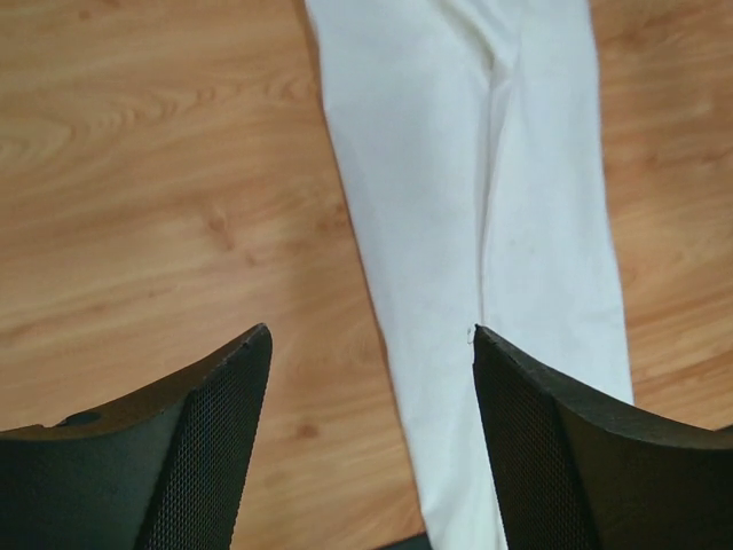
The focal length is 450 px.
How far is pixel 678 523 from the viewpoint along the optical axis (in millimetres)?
54

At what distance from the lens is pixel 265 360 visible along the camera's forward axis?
142 millimetres

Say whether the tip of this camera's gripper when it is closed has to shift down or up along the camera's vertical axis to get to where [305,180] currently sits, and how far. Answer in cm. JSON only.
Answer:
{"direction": "up", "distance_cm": 9.4}

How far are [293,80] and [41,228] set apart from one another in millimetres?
209

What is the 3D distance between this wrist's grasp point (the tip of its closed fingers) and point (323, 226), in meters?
0.207

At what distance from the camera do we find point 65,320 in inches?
12.59

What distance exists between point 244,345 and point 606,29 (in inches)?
15.91

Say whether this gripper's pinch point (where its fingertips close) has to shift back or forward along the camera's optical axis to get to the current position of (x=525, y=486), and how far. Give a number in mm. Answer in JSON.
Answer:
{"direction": "back", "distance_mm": 52}

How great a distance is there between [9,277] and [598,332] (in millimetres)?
460

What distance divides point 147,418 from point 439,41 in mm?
351

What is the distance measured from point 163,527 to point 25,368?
0.326 m

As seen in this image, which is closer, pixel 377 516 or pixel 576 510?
pixel 576 510

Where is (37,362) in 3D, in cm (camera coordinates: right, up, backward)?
(-24.4, -6.1, -31.9)

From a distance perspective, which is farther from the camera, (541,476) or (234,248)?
(234,248)

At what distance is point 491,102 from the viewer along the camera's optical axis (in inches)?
13.91

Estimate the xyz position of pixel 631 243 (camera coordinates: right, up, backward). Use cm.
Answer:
(22.4, 3.0, -38.6)

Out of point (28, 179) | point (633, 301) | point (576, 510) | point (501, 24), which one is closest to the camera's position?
point (576, 510)

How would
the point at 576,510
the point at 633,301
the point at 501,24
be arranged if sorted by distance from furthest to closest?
the point at 633,301, the point at 501,24, the point at 576,510

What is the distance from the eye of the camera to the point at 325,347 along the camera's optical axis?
1.152 feet

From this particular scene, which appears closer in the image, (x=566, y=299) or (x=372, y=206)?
(x=372, y=206)

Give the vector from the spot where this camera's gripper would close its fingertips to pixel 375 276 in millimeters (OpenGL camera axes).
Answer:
(2, 22, -200)

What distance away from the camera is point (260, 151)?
332 mm

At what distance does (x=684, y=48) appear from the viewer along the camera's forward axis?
38.0cm

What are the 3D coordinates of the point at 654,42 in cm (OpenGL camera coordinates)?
(23.8, 20.0, -37.5)

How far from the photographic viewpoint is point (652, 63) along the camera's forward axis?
1.235 ft

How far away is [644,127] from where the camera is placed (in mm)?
380

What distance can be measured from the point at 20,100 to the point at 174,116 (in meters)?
0.101
